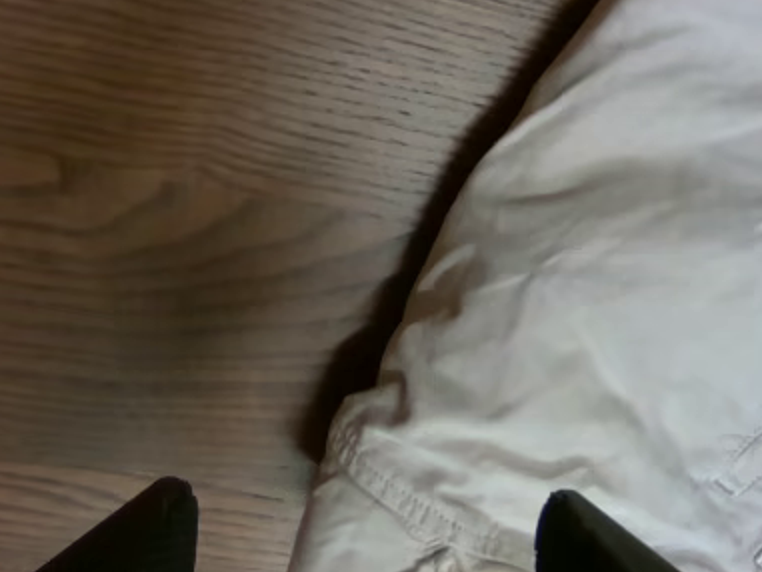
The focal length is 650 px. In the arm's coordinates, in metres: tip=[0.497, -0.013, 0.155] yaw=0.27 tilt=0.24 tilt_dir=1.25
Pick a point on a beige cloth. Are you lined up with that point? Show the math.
Beige cloth: pixel (701, 345)
Spot straight below the gripper: (313, 264)
Gap right in the image ≈ 0.133 m
Gap up in the image ≈ -0.020 m
Image right, in the arm's axes = (cos(yaw), sin(yaw)) = (cos(0.27), sin(0.27)) = (0.964, 0.267)
Image up, in the arm's axes = (-sin(yaw), cos(yaw)) = (-0.267, 0.964)
Move = gap right * image right + gap up * image up = 0.133 * (0.964, 0.267) + (-0.020) * (-0.267, 0.964) = (0.134, 0.016) m
Goal = tip + move = (0.497, -0.013) + (0.134, 0.016) = (0.631, 0.003) m
Distance to move = sqrt(0.134^2 + 0.016^2) = 0.135 m
Lined up (within 0.02 m)? 0.135 >= 0.02, so no
